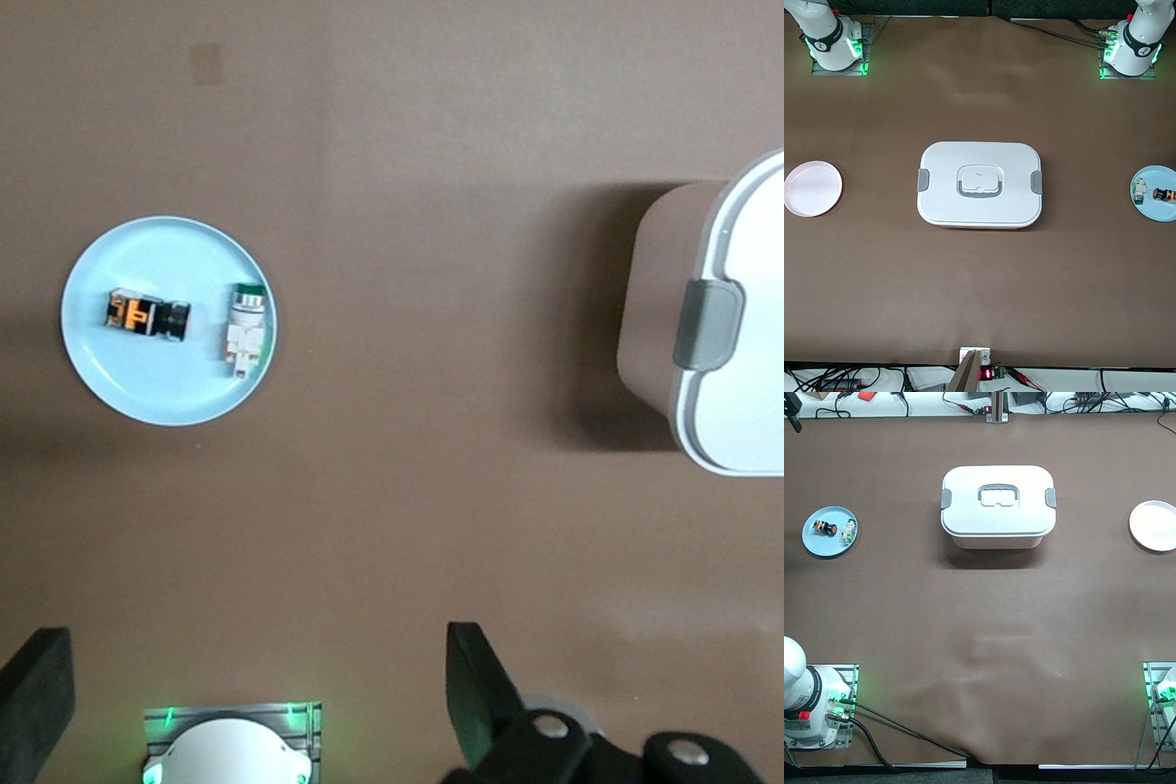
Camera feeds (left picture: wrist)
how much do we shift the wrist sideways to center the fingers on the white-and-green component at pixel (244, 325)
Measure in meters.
That's 0.042 meters left.

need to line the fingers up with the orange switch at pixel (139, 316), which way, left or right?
Hmm, left.

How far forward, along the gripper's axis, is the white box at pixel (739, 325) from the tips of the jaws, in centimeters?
Approx. 28.9 centimeters.

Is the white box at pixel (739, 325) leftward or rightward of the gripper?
Looks like right.

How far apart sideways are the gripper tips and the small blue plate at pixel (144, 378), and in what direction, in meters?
I'd say 0.137 meters left.

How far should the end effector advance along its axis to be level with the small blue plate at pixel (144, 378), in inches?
That'd be 16.5 inches.

